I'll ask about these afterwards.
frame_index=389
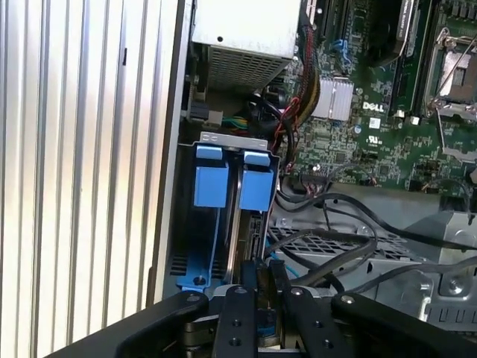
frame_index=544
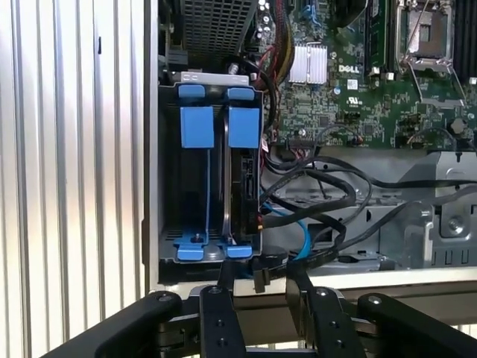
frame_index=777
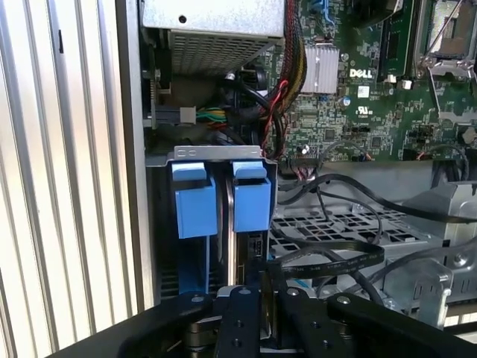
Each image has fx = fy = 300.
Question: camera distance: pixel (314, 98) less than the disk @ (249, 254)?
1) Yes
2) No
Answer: 2)

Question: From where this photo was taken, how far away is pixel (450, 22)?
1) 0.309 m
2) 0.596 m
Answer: 1)

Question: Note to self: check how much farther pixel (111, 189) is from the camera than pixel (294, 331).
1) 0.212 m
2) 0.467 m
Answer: 1)

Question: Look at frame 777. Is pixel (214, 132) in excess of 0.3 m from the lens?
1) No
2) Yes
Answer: 1)

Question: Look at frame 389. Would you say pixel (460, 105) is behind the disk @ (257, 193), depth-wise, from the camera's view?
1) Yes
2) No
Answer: 1)

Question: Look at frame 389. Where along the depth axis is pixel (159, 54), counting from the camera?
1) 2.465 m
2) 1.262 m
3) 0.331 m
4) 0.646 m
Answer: 3)

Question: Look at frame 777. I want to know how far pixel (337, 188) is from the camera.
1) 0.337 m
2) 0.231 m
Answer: 1)

